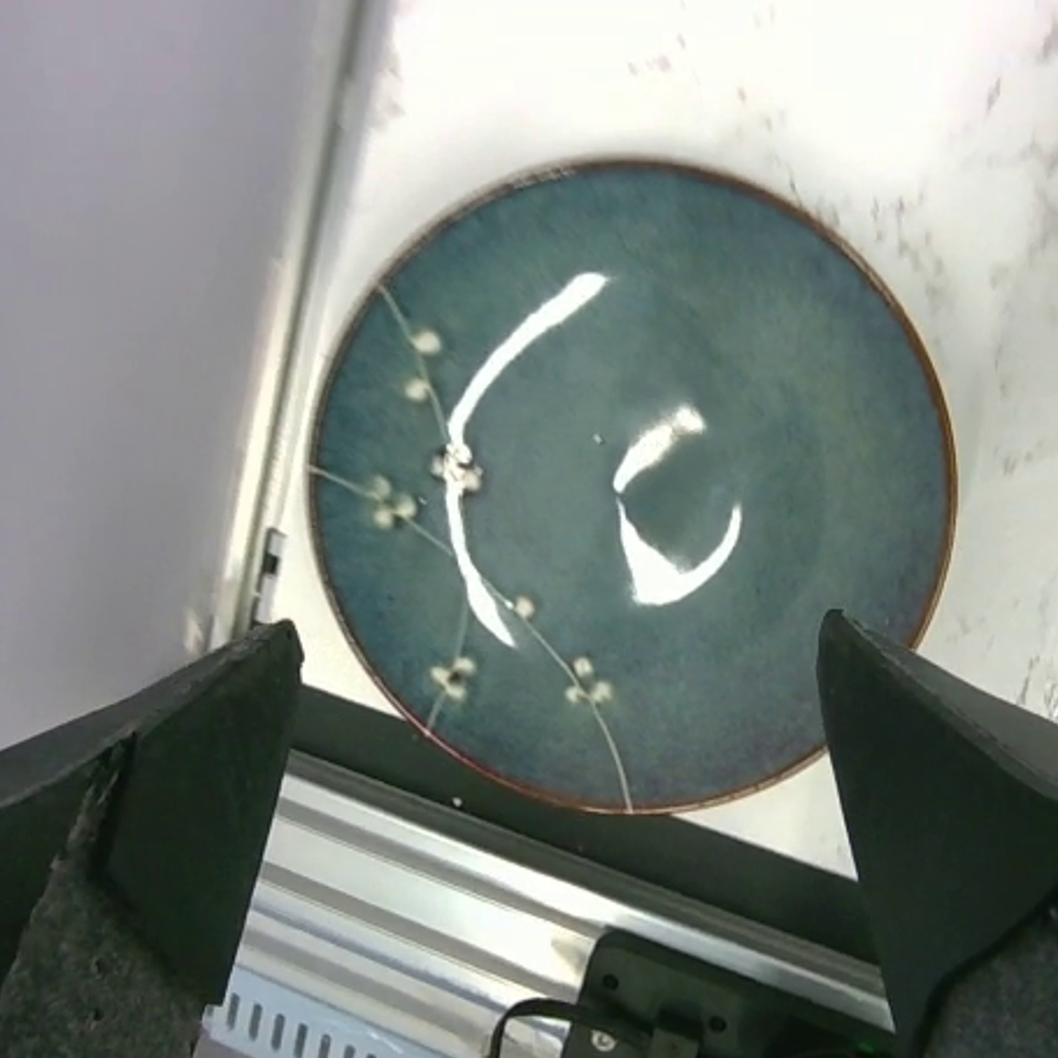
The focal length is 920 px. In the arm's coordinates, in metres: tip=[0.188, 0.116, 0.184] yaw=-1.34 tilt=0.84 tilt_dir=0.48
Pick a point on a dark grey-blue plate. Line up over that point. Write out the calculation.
Dark grey-blue plate: pixel (631, 426)
Spot straight below the gripper: (690, 541)
Gap right in the picture ≈ -0.020 m
Gap up in the picture ≈ 0.039 m
Picture right, in the arm's axes = (cos(yaw), sin(yaw)) = (cos(-1.34), sin(-1.34)) = (0.229, -0.973)
Picture up, in the arm's axes = (-sin(yaw), cos(yaw)) = (0.973, 0.229)
Move = gap right * picture right + gap up * picture up = -0.020 * (0.229, -0.973) + 0.039 * (0.973, 0.229) = (0.033, 0.028) m
New position = tip + move = (0.188, 0.116) + (0.033, 0.028) = (0.221, 0.144) m
Distance to move = sqrt(0.033^2 + 0.028^2) = 0.043 m
Lined up to begin with (within 0.02 m)? 0.043 >= 0.02, so no
